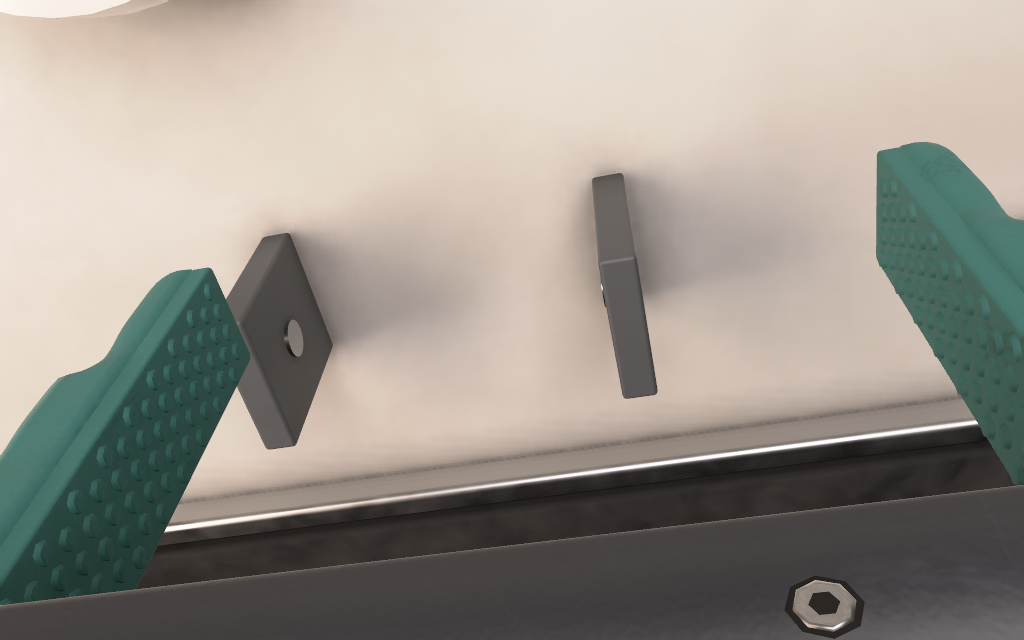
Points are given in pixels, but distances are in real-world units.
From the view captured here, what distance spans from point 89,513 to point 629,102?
0.56 m

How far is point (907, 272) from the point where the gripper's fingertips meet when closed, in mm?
58

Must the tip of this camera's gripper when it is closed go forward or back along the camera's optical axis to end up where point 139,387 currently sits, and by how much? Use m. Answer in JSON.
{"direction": "back", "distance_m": 0.024}

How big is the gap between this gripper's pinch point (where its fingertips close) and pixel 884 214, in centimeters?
5.6

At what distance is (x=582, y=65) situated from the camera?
2.020ft

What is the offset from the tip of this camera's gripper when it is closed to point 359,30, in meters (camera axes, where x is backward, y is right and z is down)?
(-0.457, -0.108, -0.188)

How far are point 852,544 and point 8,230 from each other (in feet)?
2.54

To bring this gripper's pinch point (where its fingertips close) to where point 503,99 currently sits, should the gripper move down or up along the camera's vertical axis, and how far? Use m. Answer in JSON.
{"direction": "up", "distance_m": 0.146}

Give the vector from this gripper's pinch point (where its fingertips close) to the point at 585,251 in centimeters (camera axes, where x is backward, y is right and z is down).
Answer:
(-54.1, 5.3, -4.3)

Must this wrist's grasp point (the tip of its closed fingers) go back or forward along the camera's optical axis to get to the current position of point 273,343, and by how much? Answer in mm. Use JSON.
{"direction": "forward", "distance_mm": 478}

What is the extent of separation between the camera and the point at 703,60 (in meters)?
0.61

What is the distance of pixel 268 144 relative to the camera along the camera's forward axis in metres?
0.66

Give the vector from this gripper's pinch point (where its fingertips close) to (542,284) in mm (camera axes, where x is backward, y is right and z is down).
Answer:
(-559, 20, -18)

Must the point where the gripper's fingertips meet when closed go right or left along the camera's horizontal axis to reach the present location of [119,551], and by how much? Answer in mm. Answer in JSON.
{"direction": "left", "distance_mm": 56}

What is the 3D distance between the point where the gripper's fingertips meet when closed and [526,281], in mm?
559

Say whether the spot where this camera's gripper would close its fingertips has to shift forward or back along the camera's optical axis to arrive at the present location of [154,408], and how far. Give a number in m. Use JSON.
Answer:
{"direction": "back", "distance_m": 0.023}

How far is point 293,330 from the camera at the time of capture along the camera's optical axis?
0.66 meters

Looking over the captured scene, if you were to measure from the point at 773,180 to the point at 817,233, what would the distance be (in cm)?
5.8

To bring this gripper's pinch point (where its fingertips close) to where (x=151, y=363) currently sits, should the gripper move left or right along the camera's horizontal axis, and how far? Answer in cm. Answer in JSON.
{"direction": "left", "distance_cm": 5.8}

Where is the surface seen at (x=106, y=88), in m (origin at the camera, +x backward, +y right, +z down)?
(-0.639, -0.290, -0.166)
